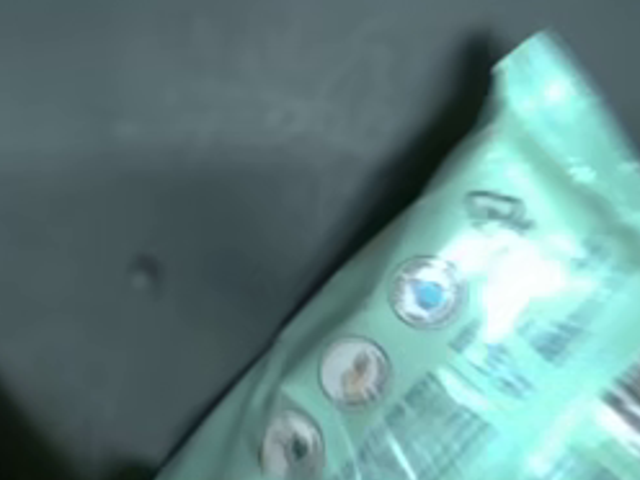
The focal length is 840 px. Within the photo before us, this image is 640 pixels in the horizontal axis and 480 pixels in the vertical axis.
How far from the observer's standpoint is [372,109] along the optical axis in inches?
6.35

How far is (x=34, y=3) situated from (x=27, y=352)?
0.06m

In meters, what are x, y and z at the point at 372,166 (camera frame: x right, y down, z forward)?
(0.010, -0.014, 0.163)

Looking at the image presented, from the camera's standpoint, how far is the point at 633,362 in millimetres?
159

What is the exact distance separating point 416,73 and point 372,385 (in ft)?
0.20

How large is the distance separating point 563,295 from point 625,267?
0.045 feet

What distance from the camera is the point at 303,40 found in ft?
0.52

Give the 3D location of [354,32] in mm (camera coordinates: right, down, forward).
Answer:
(6, -38, 159)

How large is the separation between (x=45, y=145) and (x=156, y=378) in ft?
0.16

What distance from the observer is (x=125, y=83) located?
6.05 inches

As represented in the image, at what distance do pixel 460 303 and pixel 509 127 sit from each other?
0.110 feet

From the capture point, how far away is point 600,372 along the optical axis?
6.20 inches

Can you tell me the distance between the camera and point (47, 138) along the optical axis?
0.502 feet

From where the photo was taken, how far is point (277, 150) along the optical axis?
0.16 metres

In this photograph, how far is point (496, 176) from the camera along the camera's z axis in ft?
0.51

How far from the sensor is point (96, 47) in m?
0.15

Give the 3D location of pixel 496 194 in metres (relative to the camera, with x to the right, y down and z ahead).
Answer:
(0.032, -0.008, 0.155)
